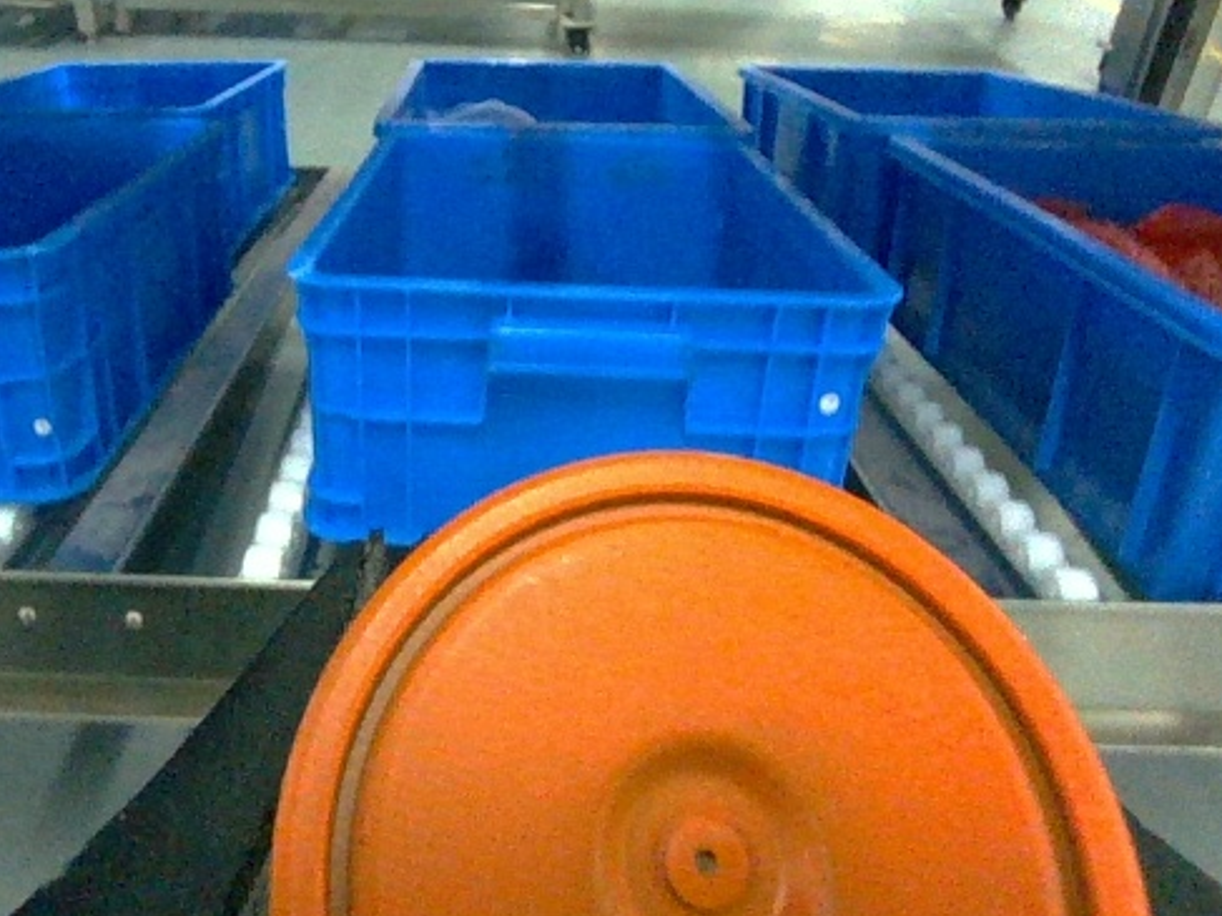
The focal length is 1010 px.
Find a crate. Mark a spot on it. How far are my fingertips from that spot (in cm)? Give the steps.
Where the fingertips would meet: pixel (565, 570), depth ≈ 10.1 cm
Crate: pixel (533, 332), depth ≈ 50.9 cm
Ahead = object depth − fingertip depth = 50.9 − 10.1 = 40.8 cm
Right of the fingertips ≈ 2.0 cm
Down from the fingertips ≈ -2.8 cm
Straight-line distance = √(ahead² + right² + down²) = √(40.8² + 2.0² + (-2.8)²) = 40.9 cm
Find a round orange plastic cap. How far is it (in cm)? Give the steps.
Position in the image: (676, 683)
Opposite edges: (319, 687), (1055, 687)
Span in the image = 1055 − 319 = 736 px
Actual span ≈ 5.0 cm
Distance from the camera = focal length × actual span ÷ span in the image = 1010 × 5.0 ÷ 736 = 6.9 cm
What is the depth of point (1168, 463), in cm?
54.9
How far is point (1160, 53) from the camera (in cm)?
113.3
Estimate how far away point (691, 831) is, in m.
0.066
